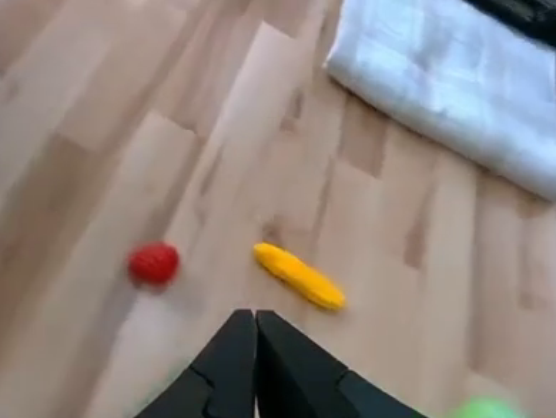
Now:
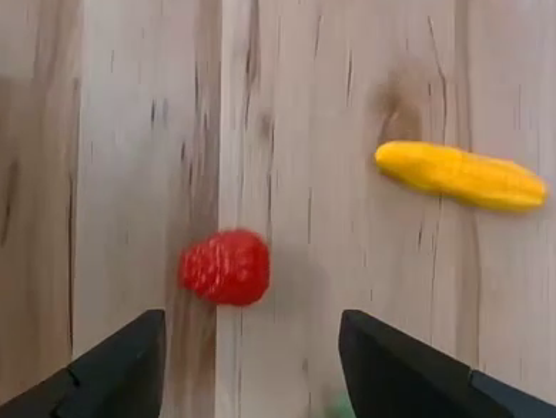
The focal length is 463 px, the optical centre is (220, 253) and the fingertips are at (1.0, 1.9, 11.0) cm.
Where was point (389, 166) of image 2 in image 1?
[260, 254]
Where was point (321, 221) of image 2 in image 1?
[215, 266]
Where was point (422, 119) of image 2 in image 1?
[286, 244]
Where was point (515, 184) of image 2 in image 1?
[326, 290]
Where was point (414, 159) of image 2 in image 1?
[274, 254]
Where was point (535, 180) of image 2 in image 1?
[338, 292]
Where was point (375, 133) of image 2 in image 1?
[258, 240]
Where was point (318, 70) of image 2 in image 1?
[236, 203]
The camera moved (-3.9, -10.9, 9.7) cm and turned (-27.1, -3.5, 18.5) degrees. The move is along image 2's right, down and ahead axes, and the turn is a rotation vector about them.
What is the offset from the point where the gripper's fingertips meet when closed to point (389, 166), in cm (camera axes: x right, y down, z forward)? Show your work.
Same point in image 1: (260, 254)
Lens distortion: small
With the camera's turn undone = (260, 254) rotated by (27.1, 3.5, -18.5) degrees = (255, 0)
Parallax in y = 0 - 166 = -166 px
Pixels from centre = 0 - 253 = -253 px
Depth = (focal length × move down - pixels from centre × move ahead) / parallax = (463 × (-10.9) - (-253) × 9.7) / (-166) = (-5046.7 - (-2454.1)) / (-166) = -2592.6 / (-166) = 15.6 cm
Right of the camera = (x - centre x) × depth / focal length = (389 - 220) × 15.6 / 463 = 5.7 cm
Down from the camera = (y - centre y) × depth / focal length = (166 - 253) × 15.6 / 463 = -2.9 cm
From the fingertips = (right, down, depth) - fingertips = (5.7, -2.9, 15.6) - (1.0, 1.9, 11.0) = (4.7, -4.8, 4.6) cm
Between the fingers? no
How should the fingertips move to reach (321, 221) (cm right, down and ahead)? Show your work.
Same point in image 1: (215, 266)
Lens distortion: small
With the camera's turn undone = (215, 266) rotated by (27.1, 3.5, -18.5) degrees = (211, 32)
Parallax in y = 32 - 221 = -189 px
Pixels from centre = 32 - 253 = -221 px
Depth = (focal length × move down - pixels from centre × move ahead) / parallax = (463 × (-10.9) - (-221) × 9.7) / (-189) = (-5046.7 - (-2143.7)) / (-189) = -2903 / (-189) = 15.4 cm
Right of the camera = (x - centre x) × depth / focal length = (321 - 220) × 15.4 / 463 = 3.4 cm
Down from the camera = (y - centre y) × depth / focal length = (221 - 253) × 15.4 / 463 = -1.1 cm
From the fingertips = (right, down, depth) - fingertips = (3.4, -1.1, 15.4) - (1.0, 1.9, 11.0) = (2.4, -3.0, 4.4) cm
Between the fingers? no
